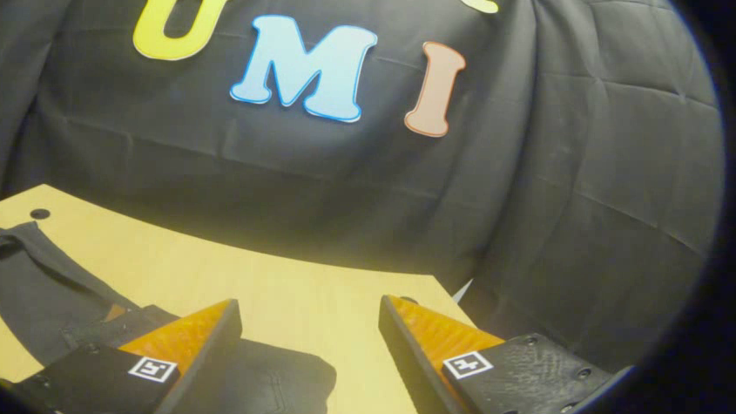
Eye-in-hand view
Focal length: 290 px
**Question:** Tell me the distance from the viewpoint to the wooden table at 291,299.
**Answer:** approx. 48 cm

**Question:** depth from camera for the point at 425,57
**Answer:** approx. 71 cm

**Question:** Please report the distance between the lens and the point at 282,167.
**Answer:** approx. 71 cm

